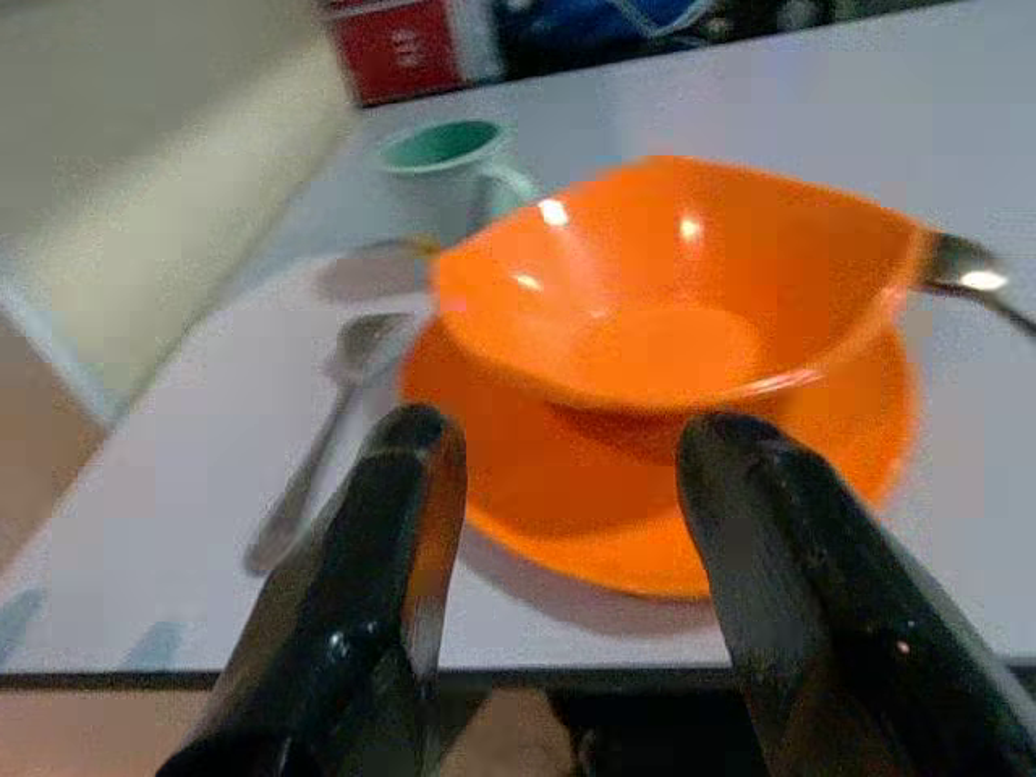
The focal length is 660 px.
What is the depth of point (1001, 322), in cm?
28.9
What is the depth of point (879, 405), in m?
0.259
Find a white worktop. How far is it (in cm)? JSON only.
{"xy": [195, 568], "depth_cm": 28.1}
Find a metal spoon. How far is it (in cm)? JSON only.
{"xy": [316, 447], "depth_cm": 32.5}
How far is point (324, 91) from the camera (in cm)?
77.2
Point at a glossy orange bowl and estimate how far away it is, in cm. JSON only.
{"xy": [680, 284], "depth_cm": 34.2}
